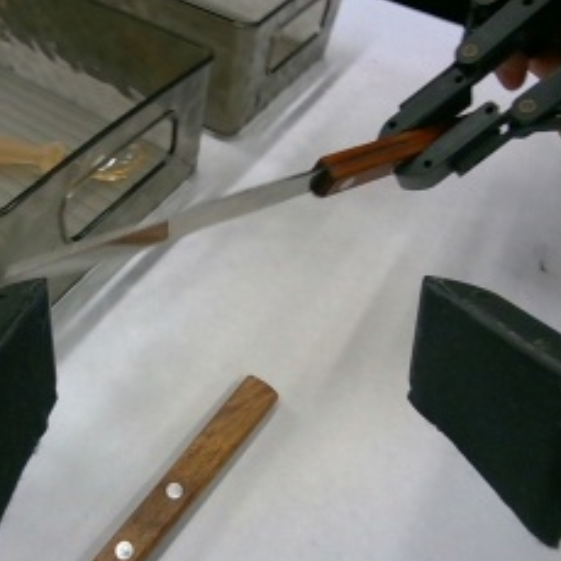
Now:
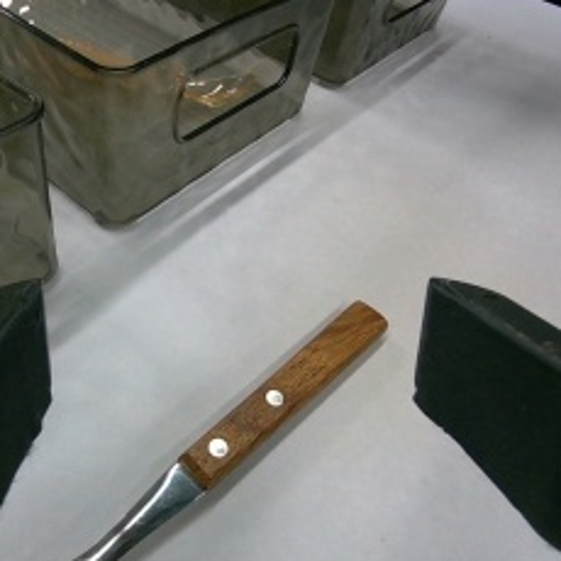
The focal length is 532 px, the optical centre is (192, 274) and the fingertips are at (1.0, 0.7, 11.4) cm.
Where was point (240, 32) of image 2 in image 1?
[113, 139]
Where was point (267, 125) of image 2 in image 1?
[164, 193]
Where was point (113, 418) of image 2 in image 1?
[31, 528]
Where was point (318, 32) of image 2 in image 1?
[197, 108]
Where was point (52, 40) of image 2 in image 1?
out of view
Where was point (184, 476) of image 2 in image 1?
out of view
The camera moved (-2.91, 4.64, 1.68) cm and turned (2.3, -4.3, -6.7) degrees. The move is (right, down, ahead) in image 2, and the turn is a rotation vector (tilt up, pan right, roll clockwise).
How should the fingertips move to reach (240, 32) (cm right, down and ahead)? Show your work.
In image 1: (113, 139)
Lens distortion: small
Without the rotation = (113, 139) rotated by (-2.3, 4.3, 6.7) degrees = (169, 157)
Shift in y = 157 − 32 = 125 px
Pixels from centre = 157 − 274 = -117 px
Depth = (focal length × move down − pixels from centre × move ahead) ÷ shift = (532 × 4.64 − (-117) × 1.68) ÷ 125 = (2468.48 − (-196.56)) ÷ 125 = 2665.04 ÷ 125 = 21.3 cm
Right of the camera = (x − centre x) × depth ÷ focal length = (240 − 192) × 21.3 ÷ 532 = 1.9 cm
Down from the camera = (y − centre y) × depth ÷ focal length = (32 − 274) × 21.3 ÷ 532 = -9.7 cm
From the fingertips = (right, down, depth) − fingertips = (1.9, -9.7, 21.3) − (1.0, 0.7, 11.4) = (0.9, -10.4, 9.9) cm
Between the fingers? no
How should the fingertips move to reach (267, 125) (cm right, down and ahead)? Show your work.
In image 1: (164, 193)
Lens distortion: small
Without the rotation = (164, 193) rotated by (-2.3, 4.3, 6.7) degrees = (212, 214)
Shift in y = 214 − 125 = 89 px
Pixels from centre = 214 − 274 = -60 px
Depth = (focal length × move down − pixels from centre × move ahead) ÷ shift = (532 × 4.64 − (-60) × 1.68) ÷ 89 = (2468.48 − (-100.8)) ÷ 89 = 2569.28 ÷ 89 = 28.9 cm
Right of the camera = (x − centre x) × depth ÷ focal length = (267 − 192) × 28.9 ÷ 532 = 4.1 cm
Down from the camera = (y − centre y) × depth ÷ focal length = (125 − 274) × 28.9 ÷ 532 = -8.1 cm
From the fingertips = (right, down, depth) − fingertips = (4.1, -8.1, 28.9) − (1.0, 0.7, 11.4) = (3.1, -8.8, 17.5) cm
Between the fingers? no
